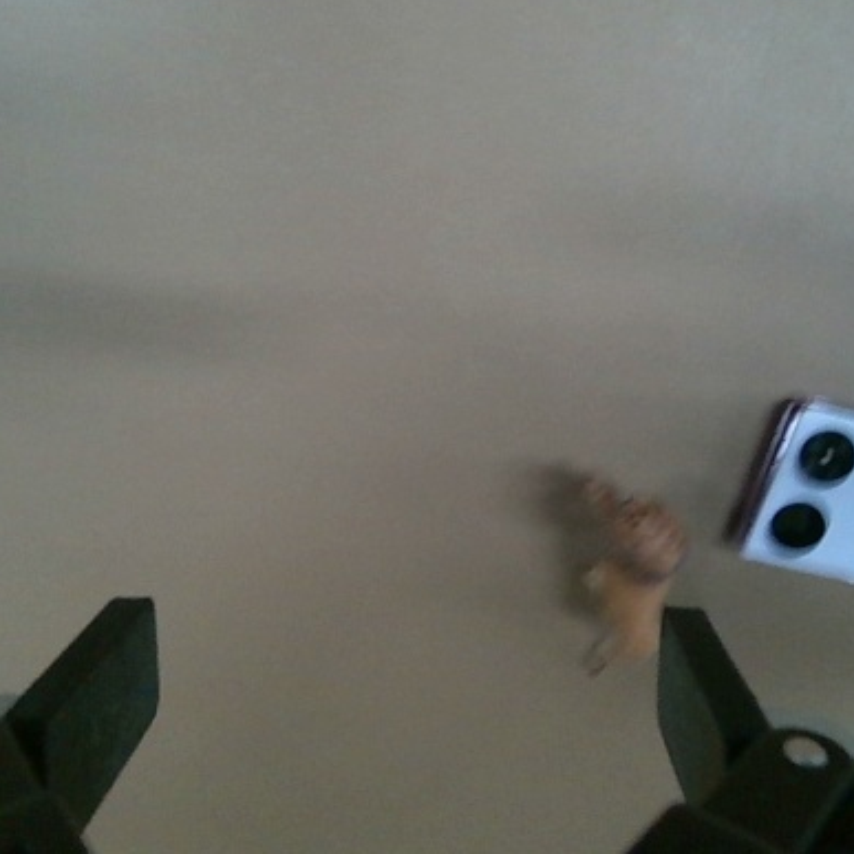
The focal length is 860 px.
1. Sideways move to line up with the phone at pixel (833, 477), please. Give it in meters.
0.195 to the right
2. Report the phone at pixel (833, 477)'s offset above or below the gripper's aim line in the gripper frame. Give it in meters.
0.033 down
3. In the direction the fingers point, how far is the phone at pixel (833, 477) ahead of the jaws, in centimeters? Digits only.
26.0
